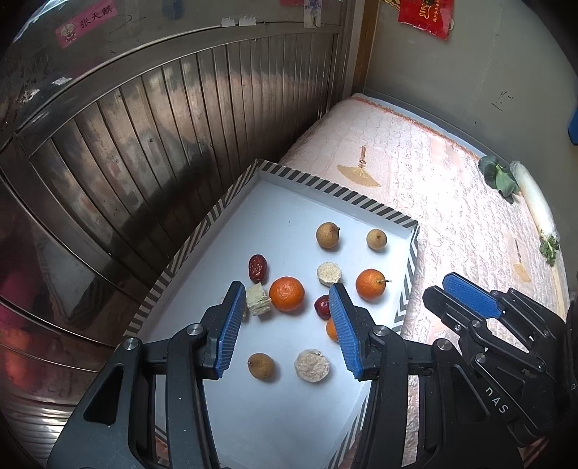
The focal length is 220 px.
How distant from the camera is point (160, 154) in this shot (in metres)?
0.182

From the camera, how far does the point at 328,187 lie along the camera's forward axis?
10.41 inches

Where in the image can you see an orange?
(286, 294)

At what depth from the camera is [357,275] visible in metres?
0.234

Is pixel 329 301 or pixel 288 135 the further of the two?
pixel 288 135

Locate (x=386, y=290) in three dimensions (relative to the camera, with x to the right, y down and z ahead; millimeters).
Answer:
(112, 61, 225)

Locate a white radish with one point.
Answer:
[535, 202]

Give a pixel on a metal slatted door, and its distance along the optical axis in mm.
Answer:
(145, 144), 158 mm

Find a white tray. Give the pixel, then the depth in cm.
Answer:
[275, 202], 28.4 cm

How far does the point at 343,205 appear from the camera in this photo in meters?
0.272

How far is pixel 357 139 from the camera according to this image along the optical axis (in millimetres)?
385

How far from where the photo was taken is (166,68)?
0.430ft

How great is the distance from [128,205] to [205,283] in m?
0.114

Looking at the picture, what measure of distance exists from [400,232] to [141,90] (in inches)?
12.47

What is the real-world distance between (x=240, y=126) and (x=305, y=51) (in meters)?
0.216

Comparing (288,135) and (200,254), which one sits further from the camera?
(288,135)

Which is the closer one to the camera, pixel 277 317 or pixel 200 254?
pixel 277 317

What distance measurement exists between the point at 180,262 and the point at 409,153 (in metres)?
0.441

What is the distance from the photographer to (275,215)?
10.77 inches

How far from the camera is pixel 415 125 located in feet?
1.494

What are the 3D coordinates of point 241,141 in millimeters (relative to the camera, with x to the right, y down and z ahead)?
(-64, -136, 296)
